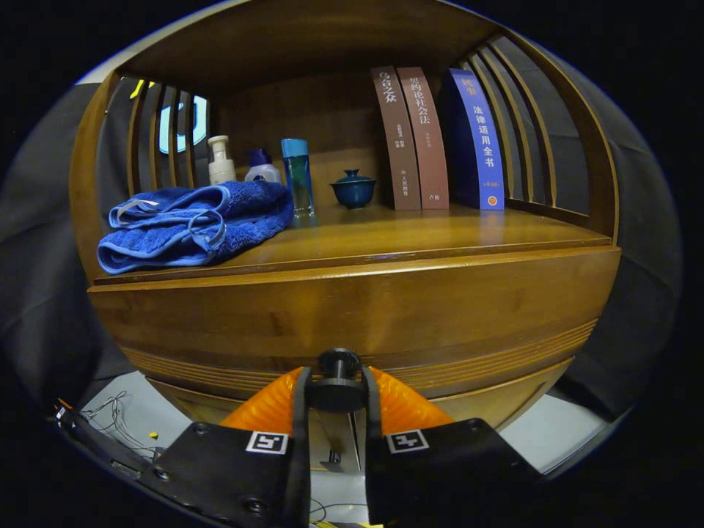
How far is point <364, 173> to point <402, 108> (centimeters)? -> About 19.8 cm.
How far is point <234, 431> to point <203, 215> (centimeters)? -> About 15.1 cm.
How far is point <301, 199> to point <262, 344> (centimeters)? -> About 27.8 cm.
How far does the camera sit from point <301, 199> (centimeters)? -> About 36.0 cm.
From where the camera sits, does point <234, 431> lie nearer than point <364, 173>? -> Yes.
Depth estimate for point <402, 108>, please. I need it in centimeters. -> About 26.0 cm.
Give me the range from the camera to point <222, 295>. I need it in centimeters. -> About 13.5 cm.
